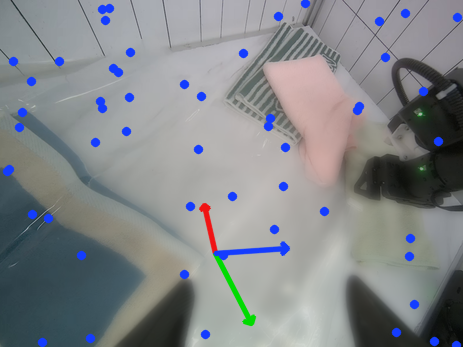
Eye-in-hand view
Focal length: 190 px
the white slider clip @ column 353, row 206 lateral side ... Right
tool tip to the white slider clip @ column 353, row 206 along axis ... 266 millimetres
